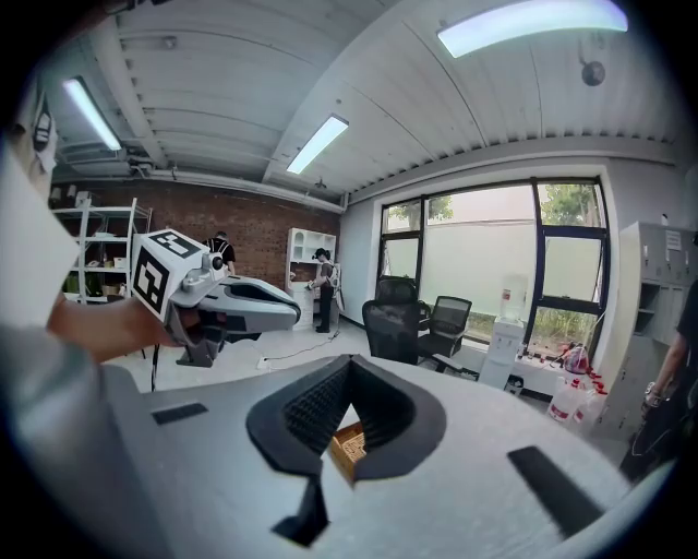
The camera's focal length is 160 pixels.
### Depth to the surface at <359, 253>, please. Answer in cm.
344.9cm

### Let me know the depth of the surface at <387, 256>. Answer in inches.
130.2in

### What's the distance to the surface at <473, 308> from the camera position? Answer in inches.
79.1in

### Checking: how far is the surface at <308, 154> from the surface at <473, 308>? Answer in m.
2.981m

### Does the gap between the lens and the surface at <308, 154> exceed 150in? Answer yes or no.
No

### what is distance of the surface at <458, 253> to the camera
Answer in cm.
220.8cm

